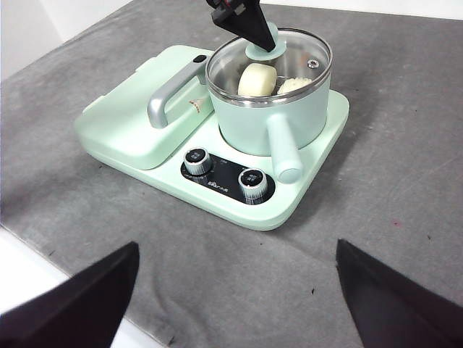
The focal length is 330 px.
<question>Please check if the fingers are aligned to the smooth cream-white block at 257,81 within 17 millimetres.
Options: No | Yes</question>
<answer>No</answer>
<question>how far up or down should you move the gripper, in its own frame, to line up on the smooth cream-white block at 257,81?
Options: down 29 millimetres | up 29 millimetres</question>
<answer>up 29 millimetres</answer>
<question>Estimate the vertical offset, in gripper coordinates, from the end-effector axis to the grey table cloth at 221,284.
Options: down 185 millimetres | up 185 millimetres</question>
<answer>down 185 millimetres</answer>
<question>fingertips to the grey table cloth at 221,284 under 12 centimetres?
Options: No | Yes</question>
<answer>No</answer>
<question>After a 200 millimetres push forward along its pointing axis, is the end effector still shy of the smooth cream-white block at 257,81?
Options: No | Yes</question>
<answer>Yes</answer>
